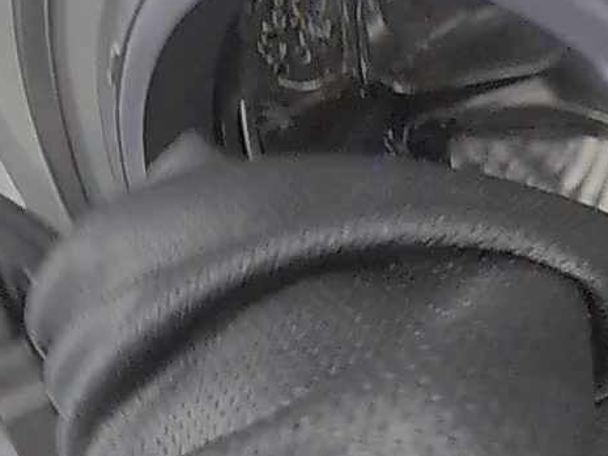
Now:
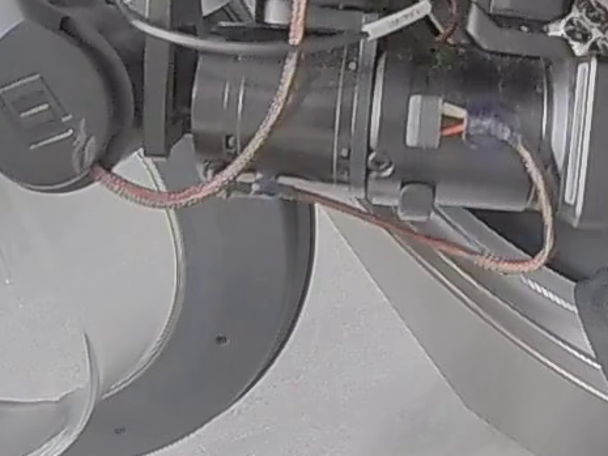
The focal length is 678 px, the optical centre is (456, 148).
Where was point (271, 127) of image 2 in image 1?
moved
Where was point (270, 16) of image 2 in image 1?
moved
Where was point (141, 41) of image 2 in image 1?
moved
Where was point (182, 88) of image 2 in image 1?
moved
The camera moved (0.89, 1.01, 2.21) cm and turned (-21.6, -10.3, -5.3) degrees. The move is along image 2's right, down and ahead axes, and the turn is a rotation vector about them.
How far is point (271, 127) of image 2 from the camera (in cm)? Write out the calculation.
In image 1: it moved, so can't triangulate
Estimated depth ≈ 20.0 cm
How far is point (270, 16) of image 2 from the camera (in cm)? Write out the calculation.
In image 1: it moved, so can't triangulate
Estimated depth ≈ 20.5 cm
